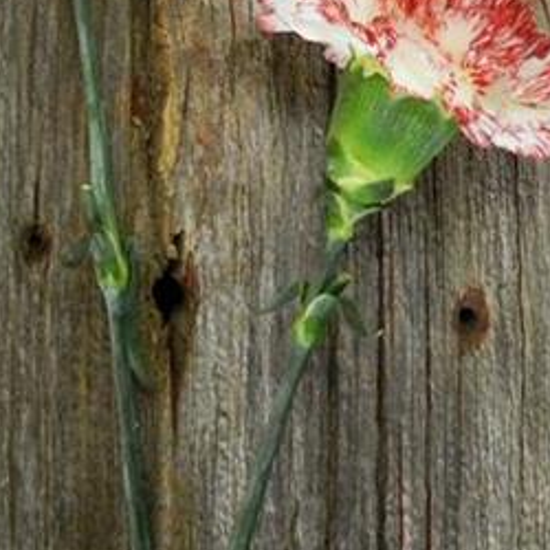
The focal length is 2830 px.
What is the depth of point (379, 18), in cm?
49.7
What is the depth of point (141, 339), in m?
0.534
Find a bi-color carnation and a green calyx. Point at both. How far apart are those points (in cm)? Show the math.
Bi-color carnation: at (432, 38), depth ≈ 49.3 cm
Green calyx: at (377, 146), depth ≈ 50.4 cm
Offset across the image ≈ 2.2 cm
Depth offset = 50.4 − 49.3 = 1.1 cm
Straight-line distance = √(offset across the image² + depth offset²) = √(2.2² + 1.1²) = 2.5 cm
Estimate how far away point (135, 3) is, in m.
0.545
